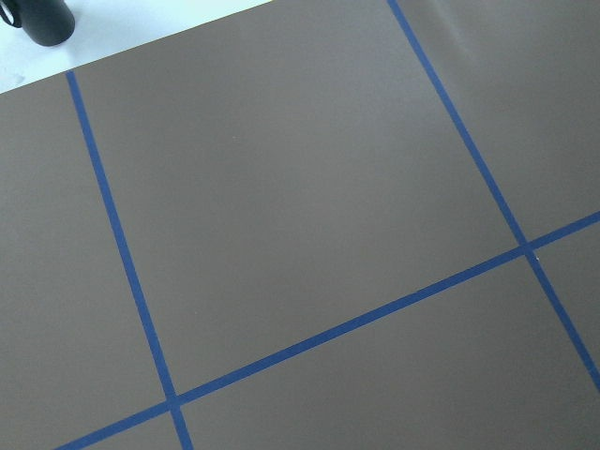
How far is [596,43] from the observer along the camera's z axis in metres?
0.538

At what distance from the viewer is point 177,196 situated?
48.6cm

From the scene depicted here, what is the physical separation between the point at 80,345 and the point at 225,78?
1.110 feet

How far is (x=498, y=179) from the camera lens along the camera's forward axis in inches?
19.44

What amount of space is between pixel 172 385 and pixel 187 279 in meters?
0.107

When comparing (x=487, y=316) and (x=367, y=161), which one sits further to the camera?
(x=367, y=161)

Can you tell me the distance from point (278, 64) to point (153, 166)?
0.635ft

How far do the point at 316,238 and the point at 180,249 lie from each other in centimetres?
14.8

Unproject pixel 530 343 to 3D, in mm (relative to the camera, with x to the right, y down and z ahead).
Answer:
(239, 121, 451)

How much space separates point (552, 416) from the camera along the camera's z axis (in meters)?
0.434

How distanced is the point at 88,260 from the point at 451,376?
1.312 feet

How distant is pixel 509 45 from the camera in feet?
1.759

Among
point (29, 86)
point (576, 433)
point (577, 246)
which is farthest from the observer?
point (29, 86)

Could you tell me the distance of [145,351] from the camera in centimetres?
44.7

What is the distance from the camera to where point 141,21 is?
66.5 centimetres

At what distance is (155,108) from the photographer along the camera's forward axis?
0.511 m

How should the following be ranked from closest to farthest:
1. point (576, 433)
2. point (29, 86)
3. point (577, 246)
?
1. point (576, 433)
2. point (577, 246)
3. point (29, 86)

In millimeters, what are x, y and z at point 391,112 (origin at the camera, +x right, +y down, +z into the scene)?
(108, -134, 513)

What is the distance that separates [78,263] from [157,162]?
13.9 centimetres

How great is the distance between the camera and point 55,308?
0.456 m

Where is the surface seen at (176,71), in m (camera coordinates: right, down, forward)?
(-0.148, -0.186, 0.523)

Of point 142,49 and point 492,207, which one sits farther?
point 142,49
